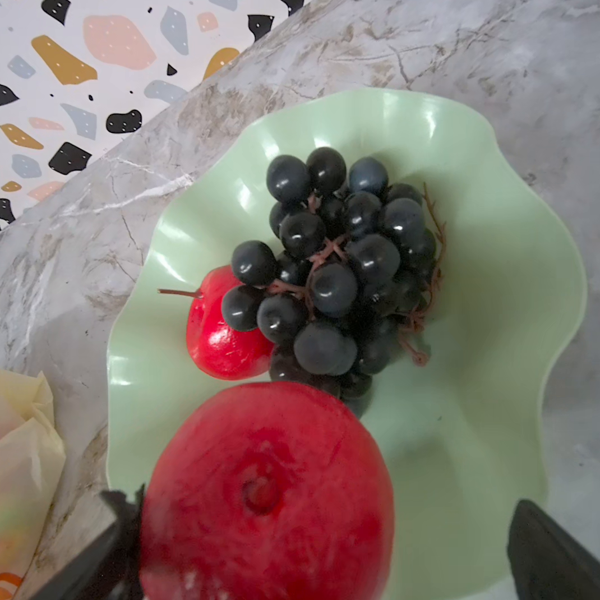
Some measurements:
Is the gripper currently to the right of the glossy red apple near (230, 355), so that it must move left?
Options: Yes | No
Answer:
Yes
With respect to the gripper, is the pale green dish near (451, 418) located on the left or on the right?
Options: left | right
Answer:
right
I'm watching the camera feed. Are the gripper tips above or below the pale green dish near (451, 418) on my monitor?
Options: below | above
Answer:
below
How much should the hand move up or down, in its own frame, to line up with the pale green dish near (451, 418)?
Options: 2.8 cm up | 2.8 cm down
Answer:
2.8 cm down
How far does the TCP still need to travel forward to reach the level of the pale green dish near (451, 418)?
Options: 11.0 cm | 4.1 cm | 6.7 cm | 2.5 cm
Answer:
6.7 cm
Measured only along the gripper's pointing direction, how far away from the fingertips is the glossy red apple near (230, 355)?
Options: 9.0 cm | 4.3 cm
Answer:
9.0 cm
